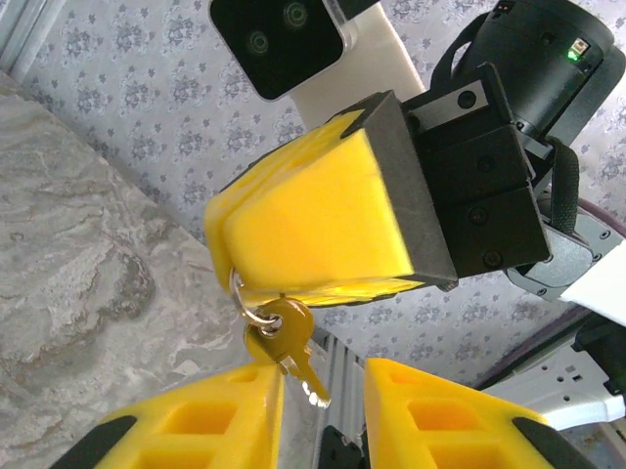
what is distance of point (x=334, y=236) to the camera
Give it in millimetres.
approximately 80 mm
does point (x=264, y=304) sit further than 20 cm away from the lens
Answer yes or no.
no
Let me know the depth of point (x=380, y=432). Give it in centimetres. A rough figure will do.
approximately 7 cm
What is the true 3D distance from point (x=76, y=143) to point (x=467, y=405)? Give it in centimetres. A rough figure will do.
approximately 69 cm
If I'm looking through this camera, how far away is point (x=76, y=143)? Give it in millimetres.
approximately 595 mm
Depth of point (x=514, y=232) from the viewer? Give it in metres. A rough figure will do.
approximately 0.12 m
